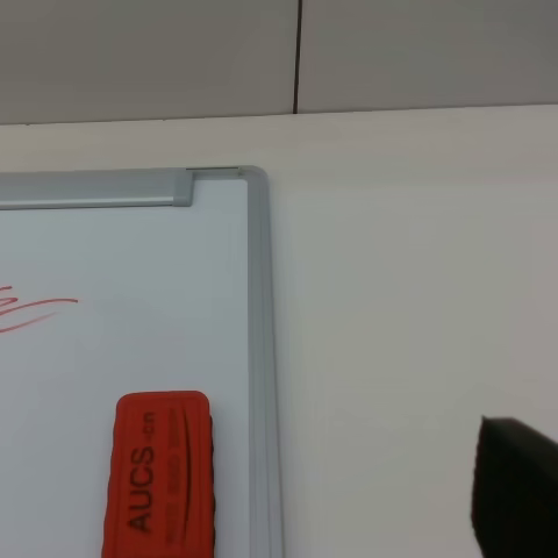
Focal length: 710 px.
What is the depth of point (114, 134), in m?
0.647
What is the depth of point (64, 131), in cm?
65.3
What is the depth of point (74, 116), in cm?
67.2
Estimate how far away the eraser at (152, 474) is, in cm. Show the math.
True size ≈ 5.5 cm
Opposite edges: (111, 474), (213, 474)
Size in pixels = 213 - 111 = 102 px
Depth = focal length · true size / size in pixels = 710 · 5.5 / 102 = 38.3 cm
